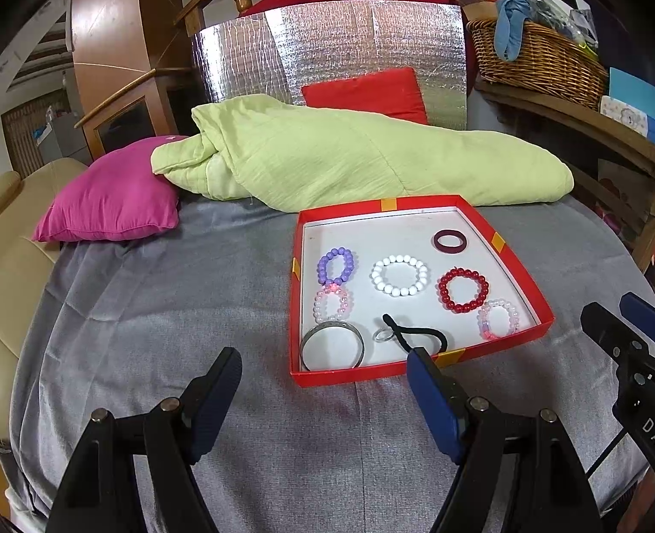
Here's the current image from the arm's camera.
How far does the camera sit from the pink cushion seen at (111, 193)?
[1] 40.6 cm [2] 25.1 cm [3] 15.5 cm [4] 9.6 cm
[1]
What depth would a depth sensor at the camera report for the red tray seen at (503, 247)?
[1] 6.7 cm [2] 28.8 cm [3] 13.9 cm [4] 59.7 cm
[2]
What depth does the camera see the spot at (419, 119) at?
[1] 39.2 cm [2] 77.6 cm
[2]
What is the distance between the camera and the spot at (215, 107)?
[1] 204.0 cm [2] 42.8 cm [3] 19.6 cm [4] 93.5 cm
[2]
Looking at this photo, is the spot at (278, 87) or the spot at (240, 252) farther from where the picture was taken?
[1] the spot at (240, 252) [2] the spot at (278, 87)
[2]
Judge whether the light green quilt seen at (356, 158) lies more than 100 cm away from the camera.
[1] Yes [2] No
[2]
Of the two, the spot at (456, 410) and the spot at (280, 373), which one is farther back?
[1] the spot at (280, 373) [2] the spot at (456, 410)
[1]
